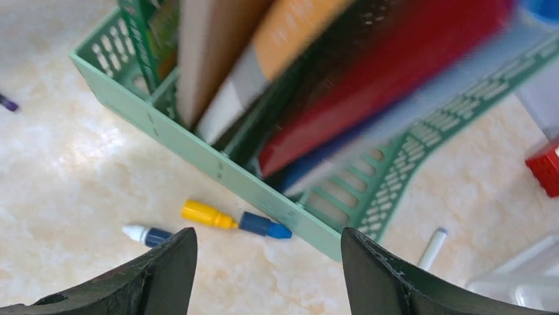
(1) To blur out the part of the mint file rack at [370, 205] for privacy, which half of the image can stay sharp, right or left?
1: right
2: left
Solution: 2
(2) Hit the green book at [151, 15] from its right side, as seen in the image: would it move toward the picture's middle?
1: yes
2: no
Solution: 2
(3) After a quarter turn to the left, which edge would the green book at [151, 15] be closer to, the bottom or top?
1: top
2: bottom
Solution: 2
